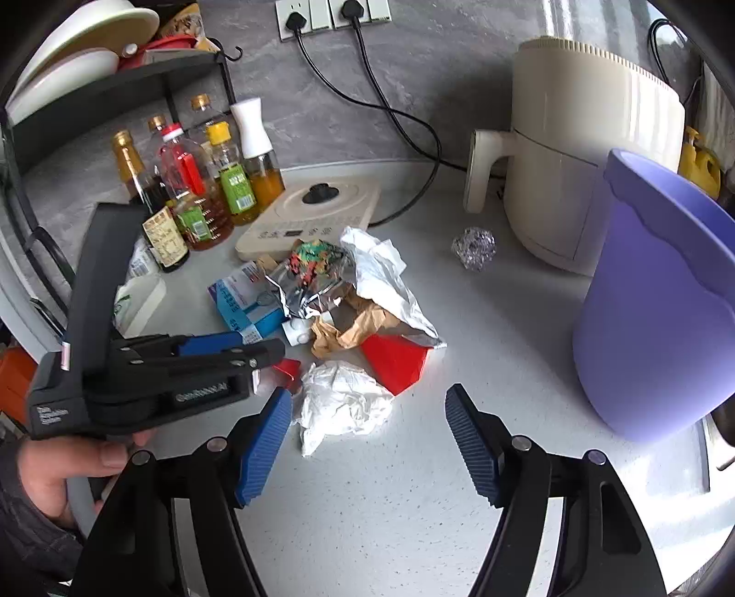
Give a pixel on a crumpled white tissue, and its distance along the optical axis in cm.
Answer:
[340,404], 18.5 cm

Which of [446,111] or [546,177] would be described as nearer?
[546,177]

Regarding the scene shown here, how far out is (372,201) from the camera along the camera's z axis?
36.9 centimetres

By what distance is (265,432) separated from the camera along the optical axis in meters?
0.08

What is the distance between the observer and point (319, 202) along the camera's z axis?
0.38 metres

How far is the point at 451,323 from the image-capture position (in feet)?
0.79

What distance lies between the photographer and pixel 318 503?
152 millimetres

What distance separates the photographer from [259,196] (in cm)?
43.2

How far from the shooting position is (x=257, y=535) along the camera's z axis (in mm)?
136

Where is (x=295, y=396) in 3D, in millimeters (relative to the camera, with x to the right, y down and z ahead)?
(-55, 62, 205)

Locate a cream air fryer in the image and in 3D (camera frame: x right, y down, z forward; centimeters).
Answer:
(579, 152), at (18.9, -14.6, 16.7)

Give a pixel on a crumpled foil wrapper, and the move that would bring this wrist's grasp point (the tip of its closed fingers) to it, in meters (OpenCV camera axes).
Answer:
(313,276), offset (-0.044, -0.067, 0.090)

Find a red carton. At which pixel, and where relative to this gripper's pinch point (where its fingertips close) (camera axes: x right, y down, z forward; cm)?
(395, 363), offset (1.9, -0.3, 6.6)

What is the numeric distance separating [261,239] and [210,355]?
0.815 feet

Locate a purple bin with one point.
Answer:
[653, 322]

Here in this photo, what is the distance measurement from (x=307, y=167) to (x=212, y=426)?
449mm

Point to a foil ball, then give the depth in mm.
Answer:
(474, 248), 259 mm

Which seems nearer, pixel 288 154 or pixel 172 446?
pixel 172 446

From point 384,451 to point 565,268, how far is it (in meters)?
0.27

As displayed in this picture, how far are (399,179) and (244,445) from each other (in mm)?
462

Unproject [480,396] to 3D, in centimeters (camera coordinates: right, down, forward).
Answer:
(8.4, 6.0, 19.1)

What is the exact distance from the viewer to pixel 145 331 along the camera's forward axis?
288 millimetres

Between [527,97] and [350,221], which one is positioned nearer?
[527,97]
